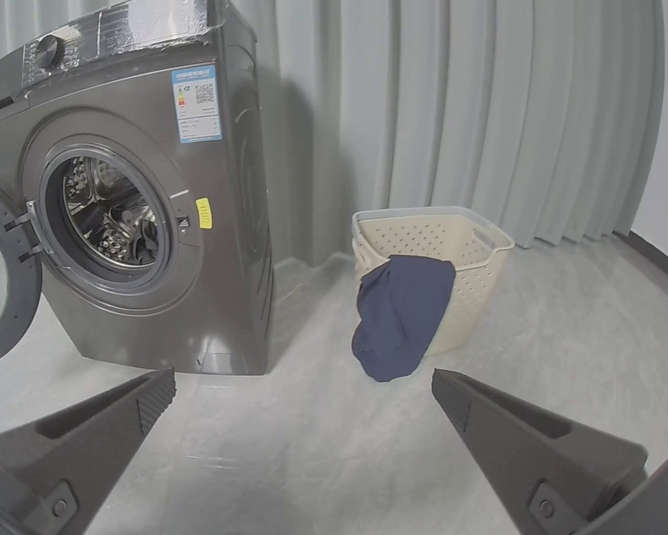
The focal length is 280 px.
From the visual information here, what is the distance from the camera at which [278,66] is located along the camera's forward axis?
744mm

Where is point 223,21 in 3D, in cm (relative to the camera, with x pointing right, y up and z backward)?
(-14.4, 33.6, -26.9)

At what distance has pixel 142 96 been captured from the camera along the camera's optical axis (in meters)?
0.296

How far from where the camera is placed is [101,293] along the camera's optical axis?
0.501m

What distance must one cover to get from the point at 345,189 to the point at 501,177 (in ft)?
2.173

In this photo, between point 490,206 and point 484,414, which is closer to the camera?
point 484,414

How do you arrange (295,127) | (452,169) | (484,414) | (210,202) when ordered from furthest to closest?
1. (452,169)
2. (295,127)
3. (210,202)
4. (484,414)

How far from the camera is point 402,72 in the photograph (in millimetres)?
803

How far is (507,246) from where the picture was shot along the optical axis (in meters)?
0.611

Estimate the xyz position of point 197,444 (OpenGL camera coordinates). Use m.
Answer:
(-0.294, -0.415, -0.532)

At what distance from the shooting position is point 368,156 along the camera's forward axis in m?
0.925

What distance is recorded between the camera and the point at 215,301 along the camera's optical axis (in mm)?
529

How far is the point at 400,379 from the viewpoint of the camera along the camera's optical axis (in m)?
0.721

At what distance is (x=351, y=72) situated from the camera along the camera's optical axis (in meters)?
0.789

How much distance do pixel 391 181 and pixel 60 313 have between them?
1.175m

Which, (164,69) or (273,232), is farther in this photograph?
(273,232)

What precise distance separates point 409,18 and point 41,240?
4.018 feet

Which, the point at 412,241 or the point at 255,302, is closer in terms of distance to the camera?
the point at 255,302

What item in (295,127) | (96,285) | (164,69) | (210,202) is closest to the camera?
(164,69)

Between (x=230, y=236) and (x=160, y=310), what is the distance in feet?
0.865

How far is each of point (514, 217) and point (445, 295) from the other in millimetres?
937

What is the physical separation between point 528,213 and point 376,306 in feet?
3.546

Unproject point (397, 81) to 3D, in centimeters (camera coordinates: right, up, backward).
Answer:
(23.6, 62.2, -81.6)
